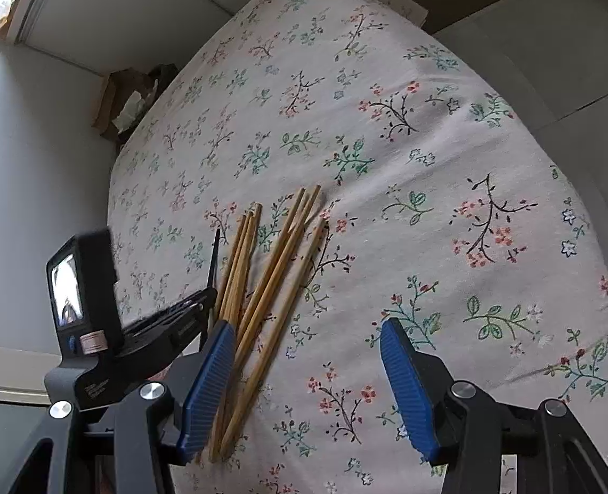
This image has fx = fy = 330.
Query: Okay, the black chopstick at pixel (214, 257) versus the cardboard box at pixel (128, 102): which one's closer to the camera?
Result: The black chopstick
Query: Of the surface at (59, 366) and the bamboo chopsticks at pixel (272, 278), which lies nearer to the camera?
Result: The surface at (59, 366)
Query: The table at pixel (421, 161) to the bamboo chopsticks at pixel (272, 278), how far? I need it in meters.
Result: 0.144m
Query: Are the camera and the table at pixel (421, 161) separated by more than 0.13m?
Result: Yes
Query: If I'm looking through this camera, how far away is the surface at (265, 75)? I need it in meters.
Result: 0.333m
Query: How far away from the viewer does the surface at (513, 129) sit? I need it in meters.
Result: 0.165m
